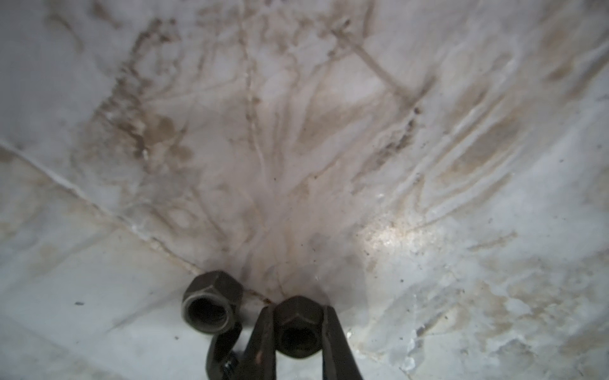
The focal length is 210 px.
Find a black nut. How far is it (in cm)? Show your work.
Pixel: (214, 292)
Edge pixels: (183, 294), (239, 308)
Span in the image = sqrt((239 - 183)**2 + (308 - 294)**2) = 58 px
Real span ~ 2.2 cm
Distance = focal length * real span / span in the image = 210 * 2.2 / 58 = 8.0 cm
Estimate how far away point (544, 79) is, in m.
0.067
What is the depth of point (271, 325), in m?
0.082
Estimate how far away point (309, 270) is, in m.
0.090
